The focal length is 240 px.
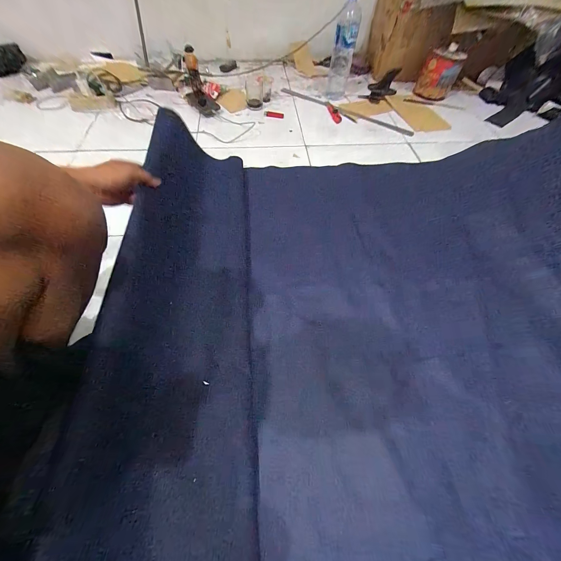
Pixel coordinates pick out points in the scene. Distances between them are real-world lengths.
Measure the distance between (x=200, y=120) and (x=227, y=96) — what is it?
0.166 m

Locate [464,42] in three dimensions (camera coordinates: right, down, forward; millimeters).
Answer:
(744, -962, 957)

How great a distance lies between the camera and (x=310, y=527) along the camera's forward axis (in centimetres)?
37.6

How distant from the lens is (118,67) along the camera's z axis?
1211 millimetres

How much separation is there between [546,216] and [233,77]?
127.4 cm

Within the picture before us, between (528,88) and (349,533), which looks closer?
(349,533)

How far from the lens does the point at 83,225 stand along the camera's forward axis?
23.0 cm

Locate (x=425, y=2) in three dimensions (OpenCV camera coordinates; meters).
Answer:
(0.578, -1.108, 0.945)

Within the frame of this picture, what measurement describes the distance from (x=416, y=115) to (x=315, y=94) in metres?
0.462

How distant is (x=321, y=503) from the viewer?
39.4cm

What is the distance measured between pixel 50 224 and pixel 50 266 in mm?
38

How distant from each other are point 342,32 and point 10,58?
157.7cm

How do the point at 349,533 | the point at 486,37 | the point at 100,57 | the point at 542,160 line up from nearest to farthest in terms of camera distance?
the point at 349,533 → the point at 542,160 → the point at 486,37 → the point at 100,57

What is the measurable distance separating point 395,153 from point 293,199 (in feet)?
1.642

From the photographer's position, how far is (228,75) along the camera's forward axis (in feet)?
3.600

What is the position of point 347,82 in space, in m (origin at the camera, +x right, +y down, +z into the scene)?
(0.288, -0.849, 1.017)

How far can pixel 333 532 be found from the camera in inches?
14.78

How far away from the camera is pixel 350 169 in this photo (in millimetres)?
783

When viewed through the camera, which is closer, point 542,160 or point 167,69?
point 542,160

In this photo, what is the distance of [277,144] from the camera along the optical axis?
2.882ft

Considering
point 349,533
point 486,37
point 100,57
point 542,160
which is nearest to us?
point 349,533

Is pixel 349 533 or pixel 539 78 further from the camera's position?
pixel 539 78

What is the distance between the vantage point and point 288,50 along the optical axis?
44.06 inches
